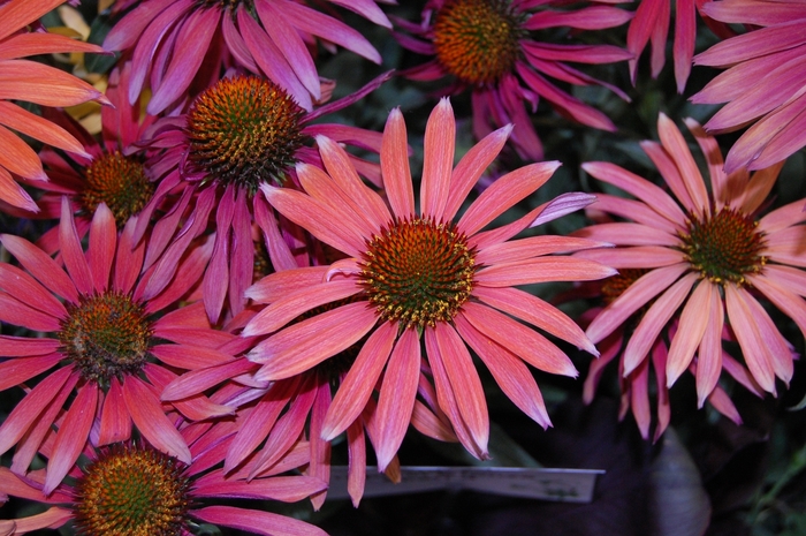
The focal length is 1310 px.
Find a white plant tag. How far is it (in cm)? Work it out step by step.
Pixel: (474, 482)
Edges: (332, 482), (594, 482)
Size in the image = 594 − 332 = 262 px
Real size ≈ 7.9 cm
Depth = focal length × real size ÷ size in the image = 1310 × 7.9 ÷ 262 = 39.5 cm
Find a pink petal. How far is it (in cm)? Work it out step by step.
Pixel: (397, 397)
Edges: (381, 470), (411, 330)
Size in the image = √((411 − 381)² + (470 − 330)²) = 143 px
Real size ≈ 3.7 cm
Depth = focal length × real size ÷ size in the image = 1310 × 3.7 ÷ 143 = 33.9 cm
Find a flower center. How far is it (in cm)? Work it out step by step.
Pixel: (244, 131)
Edges: (188, 133), (301, 130)
Size in the image = √((301 − 188)² + (133 − 130)²) = 113 px
Real size ≈ 3.2 cm
Depth = focal length × real size ÷ size in the image = 1310 × 3.2 ÷ 113 = 37.1 cm
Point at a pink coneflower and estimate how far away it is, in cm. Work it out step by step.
Pixel: (419, 286)
Edges: (257, 300), (609, 269)
Size in the image = √((609 − 257)² + (300 − 269)²) = 353 px
Real size ≈ 9.6 cm
Depth = focal length × real size ÷ size in the image = 1310 × 9.6 ÷ 353 = 35.6 cm
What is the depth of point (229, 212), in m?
0.371
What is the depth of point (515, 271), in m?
0.350
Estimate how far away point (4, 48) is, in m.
0.362
